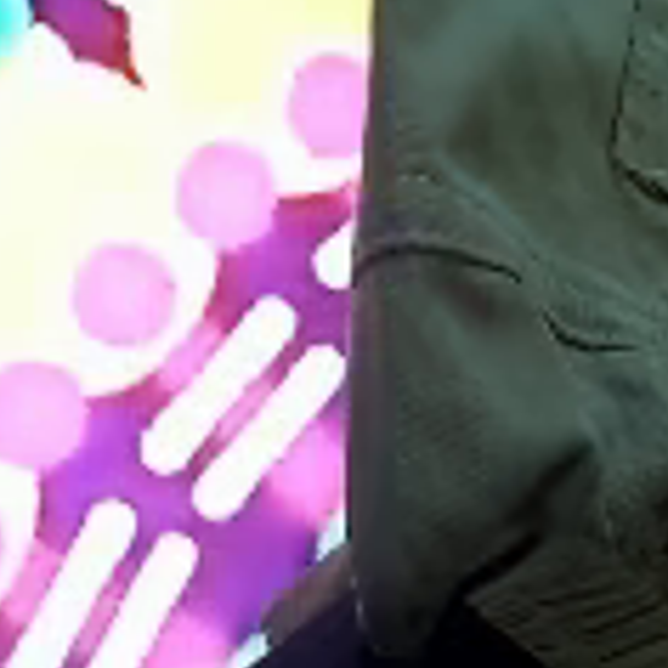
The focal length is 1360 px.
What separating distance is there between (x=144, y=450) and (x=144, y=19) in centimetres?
7.9

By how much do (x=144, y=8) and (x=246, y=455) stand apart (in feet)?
0.28

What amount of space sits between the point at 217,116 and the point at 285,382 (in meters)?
0.05

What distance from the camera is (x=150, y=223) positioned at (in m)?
0.25

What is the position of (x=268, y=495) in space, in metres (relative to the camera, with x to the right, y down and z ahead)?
(-0.013, 0.032, 0.266)

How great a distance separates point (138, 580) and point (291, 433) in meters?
0.04

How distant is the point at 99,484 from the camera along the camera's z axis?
0.839 feet

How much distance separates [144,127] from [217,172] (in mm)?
16

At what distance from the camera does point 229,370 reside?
0.26 meters

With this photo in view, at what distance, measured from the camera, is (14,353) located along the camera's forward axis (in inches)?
9.76

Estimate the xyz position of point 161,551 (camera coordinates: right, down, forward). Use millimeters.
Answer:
(-33, 42, 261)

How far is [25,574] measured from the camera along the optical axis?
0.25 m

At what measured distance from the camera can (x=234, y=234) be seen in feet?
0.84

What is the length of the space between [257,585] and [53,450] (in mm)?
49

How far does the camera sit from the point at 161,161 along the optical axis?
0.25m

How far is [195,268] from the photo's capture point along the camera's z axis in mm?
254

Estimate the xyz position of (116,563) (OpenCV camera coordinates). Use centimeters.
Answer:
(-4.2, 4.4, 25.8)

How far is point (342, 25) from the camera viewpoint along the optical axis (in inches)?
10.15
